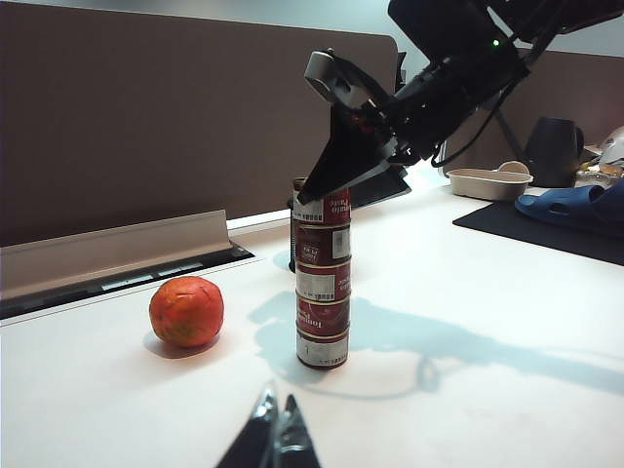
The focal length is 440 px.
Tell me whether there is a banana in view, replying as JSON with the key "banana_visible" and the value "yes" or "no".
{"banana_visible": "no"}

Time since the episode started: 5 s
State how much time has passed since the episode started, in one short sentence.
5 s have passed since the episode started.

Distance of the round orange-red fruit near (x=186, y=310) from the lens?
Roughly 16.8 in from the viewpoint.

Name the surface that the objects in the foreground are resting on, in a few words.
A white tabletop

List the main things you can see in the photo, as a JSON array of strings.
["round orange-red fruit", "stack of small dark red cans", "black robot arm with gripper", "pale shallow dish", "dark pitcher-like container", "blue slipper-like item", "black mat", "brown panels"]

